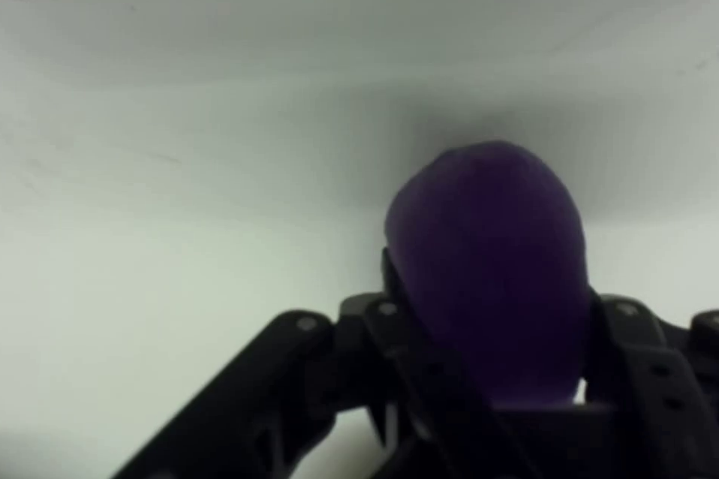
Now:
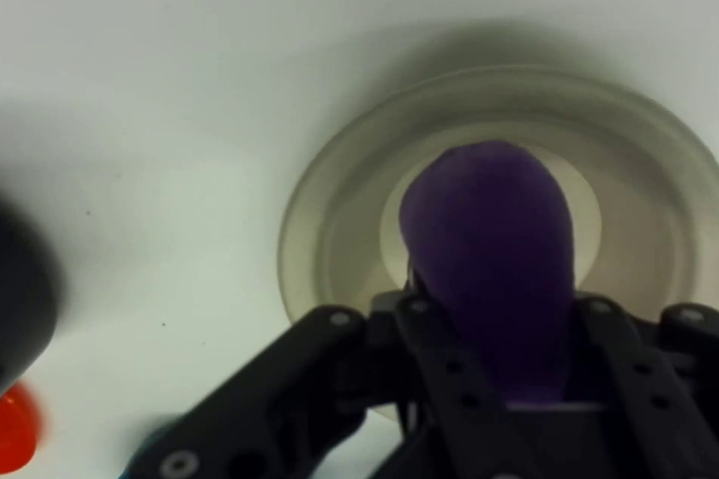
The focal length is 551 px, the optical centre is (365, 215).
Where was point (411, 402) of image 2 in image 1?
on the gripper
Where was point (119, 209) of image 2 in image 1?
out of view
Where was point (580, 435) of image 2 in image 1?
on the gripper
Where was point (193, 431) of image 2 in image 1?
on the gripper
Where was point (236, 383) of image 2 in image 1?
on the gripper
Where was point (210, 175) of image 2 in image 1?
out of view
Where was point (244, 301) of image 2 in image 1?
out of view
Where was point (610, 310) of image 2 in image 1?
on the gripper
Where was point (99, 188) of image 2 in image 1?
out of view
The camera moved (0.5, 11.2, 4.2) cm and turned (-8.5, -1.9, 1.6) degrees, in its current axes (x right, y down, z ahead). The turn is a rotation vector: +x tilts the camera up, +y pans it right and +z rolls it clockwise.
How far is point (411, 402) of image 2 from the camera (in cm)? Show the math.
Match in image 1: it moves with the camera, so can't triangulate
Estimated depth ~ 10.5 cm
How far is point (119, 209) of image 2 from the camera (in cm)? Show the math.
Match in image 1: out of view, so can't triangulate
Estimated depth ~ 23.8 cm
